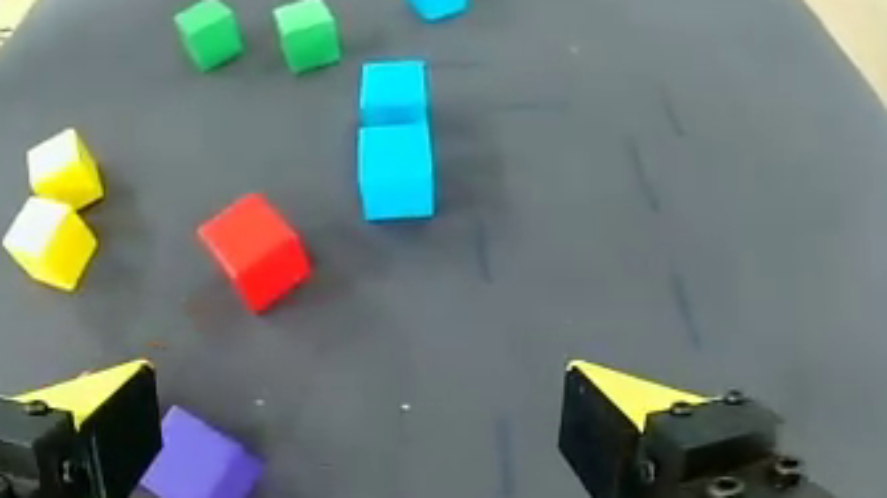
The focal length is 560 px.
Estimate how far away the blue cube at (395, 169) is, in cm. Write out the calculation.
True span ≈ 4.0 cm
Edges: (393, 124), (398, 217)
Span in pixels = √((398 - 393)² + (217 - 124)²) = 93 px
Depth = focal length · true span / span in pixels = 560 · 4.0 / 93 = 24.1 cm
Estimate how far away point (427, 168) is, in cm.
22.7
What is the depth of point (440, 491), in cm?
16.8
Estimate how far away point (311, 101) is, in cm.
30.6
